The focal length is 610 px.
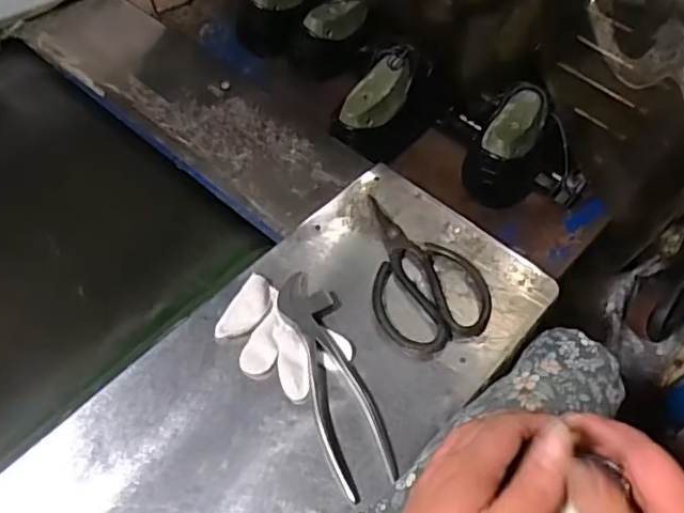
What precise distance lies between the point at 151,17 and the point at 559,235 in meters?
0.631

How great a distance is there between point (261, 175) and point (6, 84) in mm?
385

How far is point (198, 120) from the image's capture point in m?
0.689

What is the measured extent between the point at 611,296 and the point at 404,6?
56.6cm

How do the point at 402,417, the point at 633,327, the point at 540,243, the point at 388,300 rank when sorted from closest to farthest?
the point at 402,417 → the point at 388,300 → the point at 540,243 → the point at 633,327

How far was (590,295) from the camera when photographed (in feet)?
3.170

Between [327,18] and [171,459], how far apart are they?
0.539m

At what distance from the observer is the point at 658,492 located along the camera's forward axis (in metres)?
0.287

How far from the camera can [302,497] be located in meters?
0.454

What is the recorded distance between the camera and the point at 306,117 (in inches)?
32.56

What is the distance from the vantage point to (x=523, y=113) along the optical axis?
2.142 ft

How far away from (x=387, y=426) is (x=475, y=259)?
7.05 inches

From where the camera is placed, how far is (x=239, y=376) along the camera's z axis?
51.3 centimetres

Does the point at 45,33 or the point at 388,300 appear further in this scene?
the point at 45,33

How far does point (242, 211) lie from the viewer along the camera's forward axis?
621mm

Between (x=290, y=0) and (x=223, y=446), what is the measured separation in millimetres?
568

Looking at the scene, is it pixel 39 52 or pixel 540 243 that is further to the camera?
pixel 39 52

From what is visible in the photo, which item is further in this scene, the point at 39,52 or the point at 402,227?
the point at 39,52

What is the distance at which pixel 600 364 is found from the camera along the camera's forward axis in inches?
19.01

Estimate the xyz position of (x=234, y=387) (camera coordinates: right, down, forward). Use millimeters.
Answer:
(-88, 107, 508)

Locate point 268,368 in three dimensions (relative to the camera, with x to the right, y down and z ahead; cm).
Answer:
(-6.0, 9.3, 51.2)

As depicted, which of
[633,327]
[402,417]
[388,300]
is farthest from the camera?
[633,327]

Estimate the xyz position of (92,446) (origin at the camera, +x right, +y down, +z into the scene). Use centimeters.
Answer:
(-18.8, 14.3, 47.4)
